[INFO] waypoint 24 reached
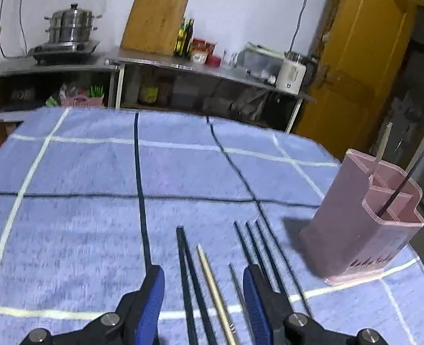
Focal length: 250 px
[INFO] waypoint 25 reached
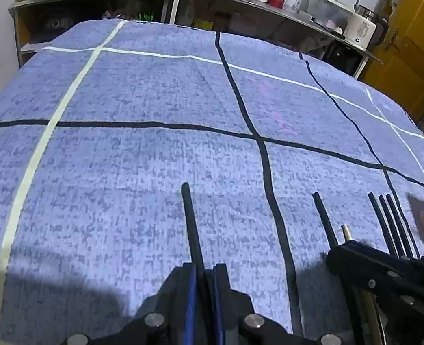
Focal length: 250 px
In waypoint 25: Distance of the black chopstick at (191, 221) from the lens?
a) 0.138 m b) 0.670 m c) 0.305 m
a) 0.138 m
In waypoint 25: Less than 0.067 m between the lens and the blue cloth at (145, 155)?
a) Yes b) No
b) No
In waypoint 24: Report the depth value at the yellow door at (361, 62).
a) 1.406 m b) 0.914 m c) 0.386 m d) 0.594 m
a) 1.406 m
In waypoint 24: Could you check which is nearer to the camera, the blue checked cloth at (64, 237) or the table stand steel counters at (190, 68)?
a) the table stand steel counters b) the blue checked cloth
b) the blue checked cloth
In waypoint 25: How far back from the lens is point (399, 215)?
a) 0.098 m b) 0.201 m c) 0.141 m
b) 0.201 m
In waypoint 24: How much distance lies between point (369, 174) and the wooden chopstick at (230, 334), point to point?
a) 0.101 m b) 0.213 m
b) 0.213 m
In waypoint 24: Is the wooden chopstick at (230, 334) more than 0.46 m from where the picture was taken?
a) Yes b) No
b) No
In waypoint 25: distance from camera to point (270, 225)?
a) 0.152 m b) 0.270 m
a) 0.152 m
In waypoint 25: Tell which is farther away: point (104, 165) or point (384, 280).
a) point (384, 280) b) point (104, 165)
b) point (104, 165)
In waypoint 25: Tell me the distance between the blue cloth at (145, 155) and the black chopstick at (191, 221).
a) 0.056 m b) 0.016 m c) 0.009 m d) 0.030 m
a) 0.056 m
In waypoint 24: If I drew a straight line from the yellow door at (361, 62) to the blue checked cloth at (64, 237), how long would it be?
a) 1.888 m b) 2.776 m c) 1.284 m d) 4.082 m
a) 1.888 m
